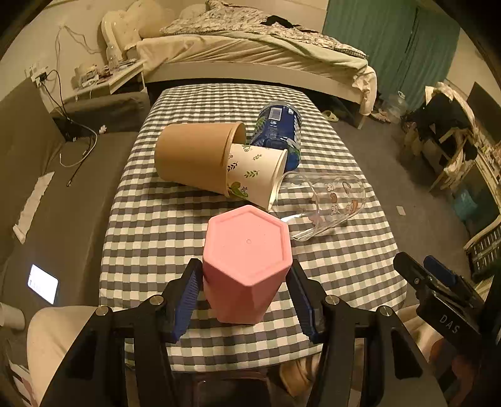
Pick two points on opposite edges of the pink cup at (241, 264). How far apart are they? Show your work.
True size ≈ 4.6 cm
Opposite edges: (203, 264), (291, 264)
Size in the image = 291 - 203 = 88 px
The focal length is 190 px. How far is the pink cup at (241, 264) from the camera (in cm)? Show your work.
Depth = focal length * true size / size in the image = 190 * 4.6 / 88 = 9.9 cm
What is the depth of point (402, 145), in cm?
148.5
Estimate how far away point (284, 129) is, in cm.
22.1
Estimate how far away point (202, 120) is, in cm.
32.7
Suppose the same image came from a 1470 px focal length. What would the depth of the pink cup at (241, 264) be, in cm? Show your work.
Depth = focal length * true size / size in the image = 1470 * 4.6 / 88 = 76.8 cm
